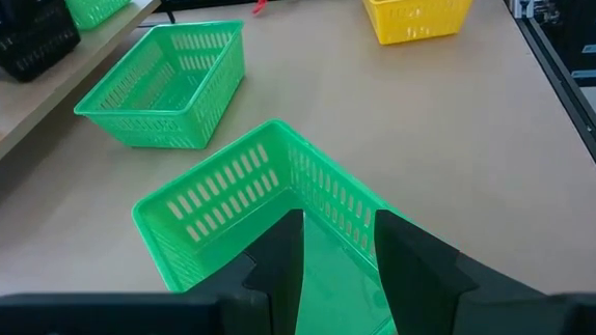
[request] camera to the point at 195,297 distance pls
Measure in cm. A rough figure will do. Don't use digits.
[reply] four centimetres
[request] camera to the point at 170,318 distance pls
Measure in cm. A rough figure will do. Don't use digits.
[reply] four centimetres
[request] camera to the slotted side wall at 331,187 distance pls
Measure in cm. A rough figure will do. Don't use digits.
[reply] twenty-one centimetres
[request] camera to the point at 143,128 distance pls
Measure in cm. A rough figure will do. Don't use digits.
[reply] thirty-one centimetres
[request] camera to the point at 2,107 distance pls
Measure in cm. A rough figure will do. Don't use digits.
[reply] thirty-five centimetres
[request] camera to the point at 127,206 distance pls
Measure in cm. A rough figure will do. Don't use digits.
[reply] thirty centimetres
